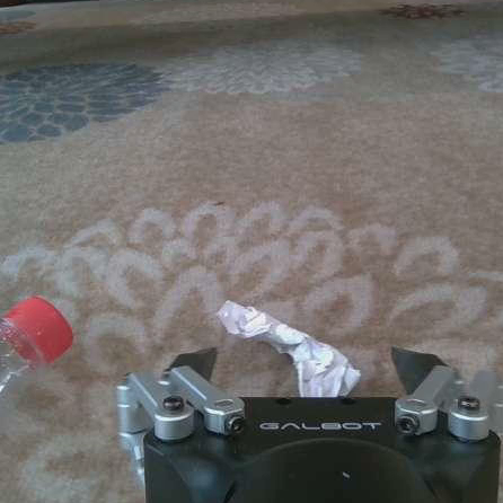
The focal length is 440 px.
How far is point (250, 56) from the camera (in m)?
0.757
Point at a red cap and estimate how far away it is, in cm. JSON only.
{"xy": [34, 316], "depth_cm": 20.5}
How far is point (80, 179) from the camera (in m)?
0.412
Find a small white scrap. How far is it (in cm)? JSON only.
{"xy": [327, 373], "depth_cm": 20.6}
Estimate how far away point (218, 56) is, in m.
0.770
